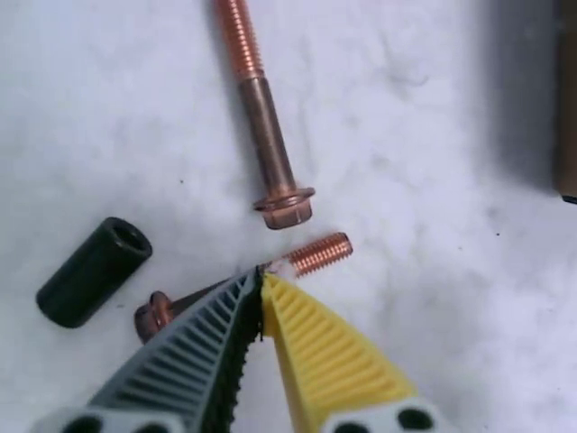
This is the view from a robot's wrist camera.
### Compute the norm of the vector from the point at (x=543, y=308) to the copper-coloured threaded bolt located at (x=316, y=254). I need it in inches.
3.7

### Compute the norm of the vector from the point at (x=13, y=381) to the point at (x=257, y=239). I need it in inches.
4.0

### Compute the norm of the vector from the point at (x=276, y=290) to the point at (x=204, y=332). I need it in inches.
1.0

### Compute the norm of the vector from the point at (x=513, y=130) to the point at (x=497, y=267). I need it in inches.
2.0

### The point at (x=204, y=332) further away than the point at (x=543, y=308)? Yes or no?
no

